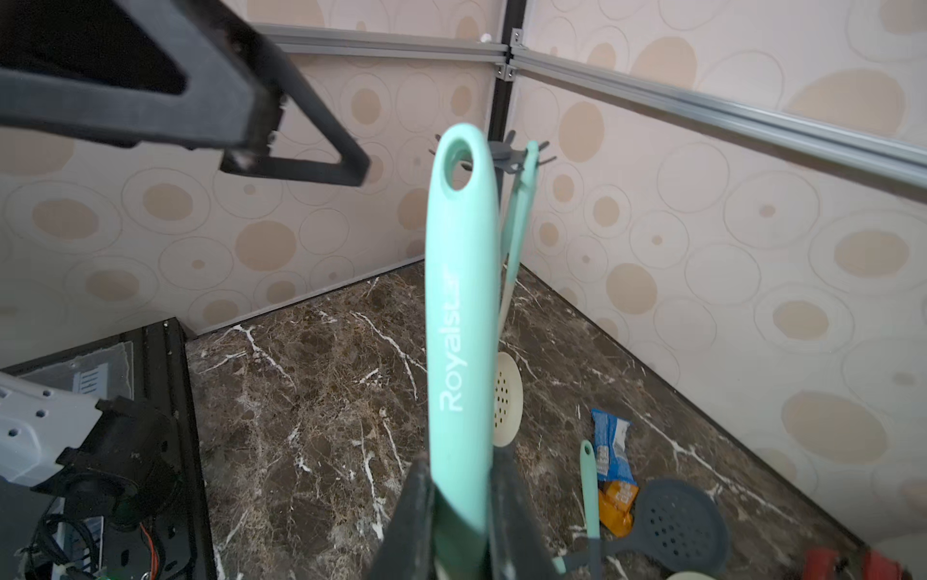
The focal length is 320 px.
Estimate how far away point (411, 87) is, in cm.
63.8
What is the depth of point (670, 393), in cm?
60.9
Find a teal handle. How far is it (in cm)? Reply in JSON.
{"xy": [461, 226], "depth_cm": 8.4}
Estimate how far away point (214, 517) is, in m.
0.395
